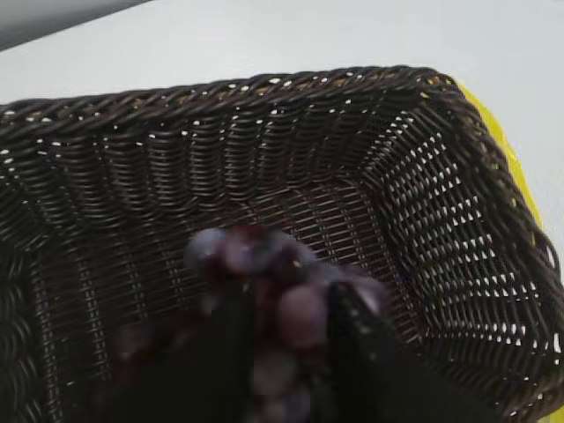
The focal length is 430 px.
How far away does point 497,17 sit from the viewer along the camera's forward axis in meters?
0.453

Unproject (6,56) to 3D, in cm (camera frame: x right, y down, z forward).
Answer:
(-18.4, -9.4, 28.9)

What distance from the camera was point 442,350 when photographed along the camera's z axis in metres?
0.305

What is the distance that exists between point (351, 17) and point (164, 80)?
7.22 inches

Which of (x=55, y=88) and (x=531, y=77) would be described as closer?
(x=55, y=88)

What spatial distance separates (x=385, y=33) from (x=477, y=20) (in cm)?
11.5

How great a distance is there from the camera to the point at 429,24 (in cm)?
41.8

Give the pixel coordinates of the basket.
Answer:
[458,203]

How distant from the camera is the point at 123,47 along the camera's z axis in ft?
1.037

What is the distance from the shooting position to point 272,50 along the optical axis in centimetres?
35.4

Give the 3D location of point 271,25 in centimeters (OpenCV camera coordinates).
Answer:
(-1.1, -14.5, 36.3)

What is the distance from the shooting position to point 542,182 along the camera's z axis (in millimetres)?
389

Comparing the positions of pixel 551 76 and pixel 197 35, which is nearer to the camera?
pixel 197 35

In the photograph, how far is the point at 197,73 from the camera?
326 mm

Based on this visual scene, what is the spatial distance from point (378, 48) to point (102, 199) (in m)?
0.267

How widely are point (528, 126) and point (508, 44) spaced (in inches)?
3.78

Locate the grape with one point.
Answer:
(282, 291)

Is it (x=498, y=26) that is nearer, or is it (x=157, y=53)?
(x=157, y=53)

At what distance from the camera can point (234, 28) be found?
35.0 cm
